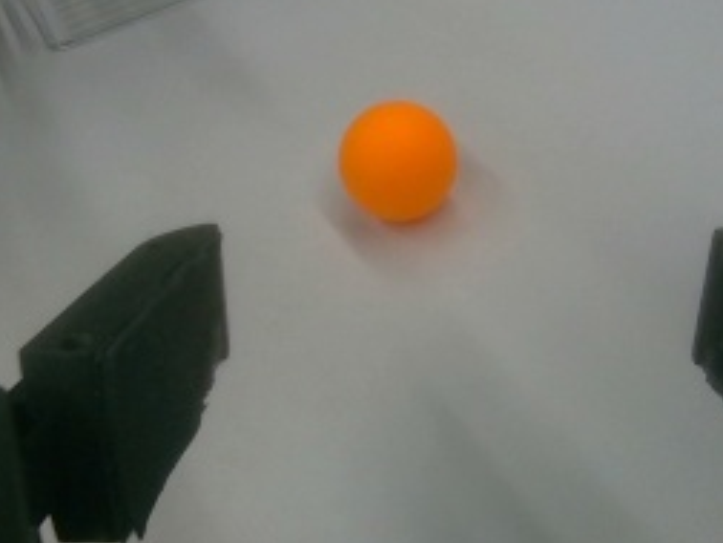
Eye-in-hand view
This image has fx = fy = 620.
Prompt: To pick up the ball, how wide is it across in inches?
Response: 1.5 inches.

